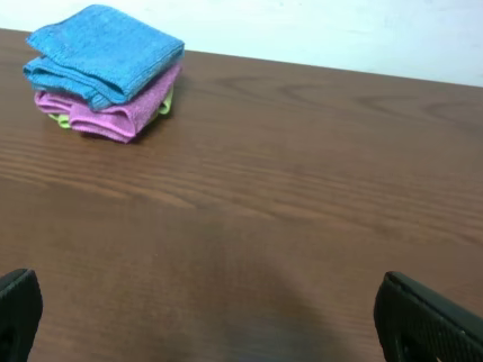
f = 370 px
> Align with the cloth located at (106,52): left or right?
left
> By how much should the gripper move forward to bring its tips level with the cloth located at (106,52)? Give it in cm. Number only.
31.8
